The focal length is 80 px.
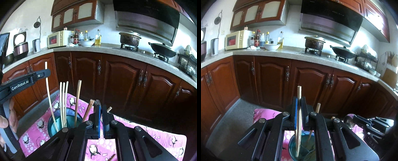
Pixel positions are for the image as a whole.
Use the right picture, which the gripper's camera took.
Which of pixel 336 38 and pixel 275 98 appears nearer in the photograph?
pixel 275 98

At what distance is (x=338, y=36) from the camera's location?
907mm

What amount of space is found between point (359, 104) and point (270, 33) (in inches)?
69.55

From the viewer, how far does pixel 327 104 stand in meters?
0.827

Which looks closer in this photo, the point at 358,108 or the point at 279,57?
the point at 279,57

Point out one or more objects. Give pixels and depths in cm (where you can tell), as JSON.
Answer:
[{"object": "spoon", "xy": [349, 121], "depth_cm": 13.9}, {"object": "pale wooden chopstick", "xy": [299, 119]}, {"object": "blue-green cup", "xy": [305, 147]}]

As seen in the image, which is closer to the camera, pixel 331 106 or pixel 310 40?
pixel 310 40

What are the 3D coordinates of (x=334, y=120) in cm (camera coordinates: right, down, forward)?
(3.7, 4.0, 6.4)

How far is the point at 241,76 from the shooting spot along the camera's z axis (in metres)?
0.770

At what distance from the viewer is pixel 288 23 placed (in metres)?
0.939

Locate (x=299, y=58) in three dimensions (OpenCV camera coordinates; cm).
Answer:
(1.0, -18.7, 62.1)

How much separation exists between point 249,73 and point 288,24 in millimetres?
926

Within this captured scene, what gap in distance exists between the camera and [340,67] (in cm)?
61.3

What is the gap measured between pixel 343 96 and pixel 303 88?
1.622 ft

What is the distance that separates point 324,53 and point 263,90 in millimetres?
1009

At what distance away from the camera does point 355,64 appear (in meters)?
1.080

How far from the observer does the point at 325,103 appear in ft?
2.701

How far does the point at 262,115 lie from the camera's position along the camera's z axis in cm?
31.7
